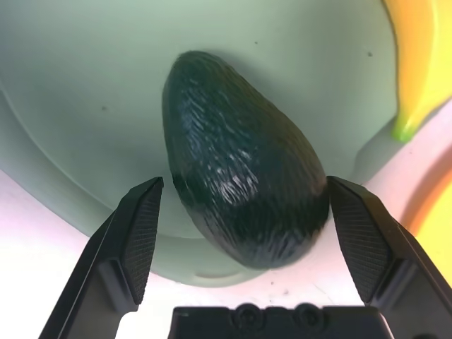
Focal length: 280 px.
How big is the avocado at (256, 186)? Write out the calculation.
Real size ~ 8.2 cm
Opposite edges: (162, 102), (315, 239)
Size in pixels = sqrt((315 - 162)**2 + (239 - 102)**2) = 205 px
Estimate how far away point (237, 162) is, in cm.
9.6
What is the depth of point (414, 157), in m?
0.170
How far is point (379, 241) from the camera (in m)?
0.082
